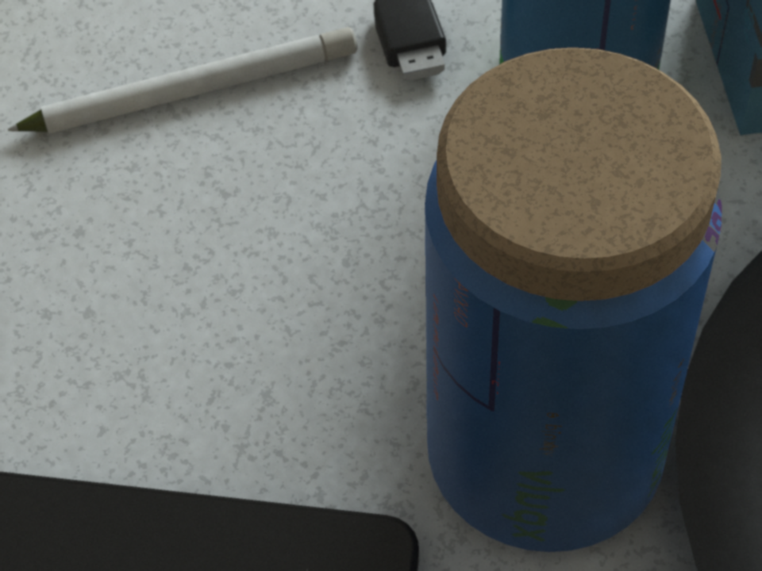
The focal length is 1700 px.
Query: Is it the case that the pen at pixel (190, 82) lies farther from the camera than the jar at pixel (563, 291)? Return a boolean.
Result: True
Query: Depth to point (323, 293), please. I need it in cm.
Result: 51.3
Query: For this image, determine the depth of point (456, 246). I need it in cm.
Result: 37.2
